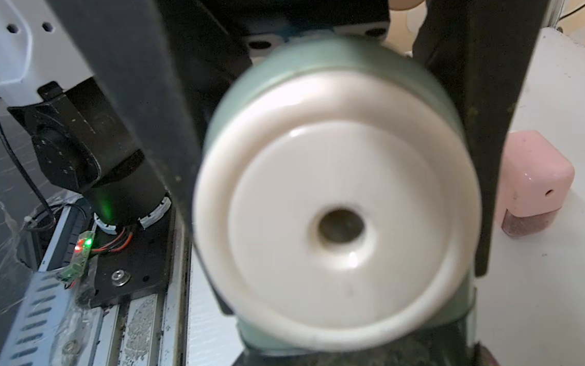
Let me know the depth of the pink sharpener at pixel (531, 180).

approx. 26.8 cm

How far away does the point at (522, 83) sit from the point where this was shot?

approx. 6.8 cm

How far away does the point at (186, 312) sit from the point where this was shot?

approx. 33.6 cm

Depth to the point at (101, 74), please.

approx. 7.9 cm

